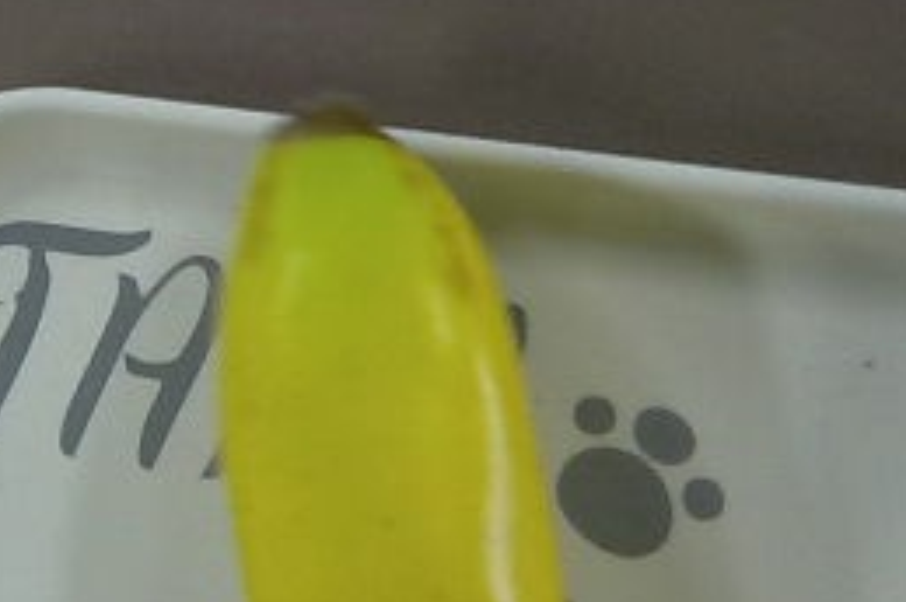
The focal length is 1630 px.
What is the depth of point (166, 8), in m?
0.230
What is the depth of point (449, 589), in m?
0.153
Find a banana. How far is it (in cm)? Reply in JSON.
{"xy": [383, 481], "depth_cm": 15.7}
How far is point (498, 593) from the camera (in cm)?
15.4
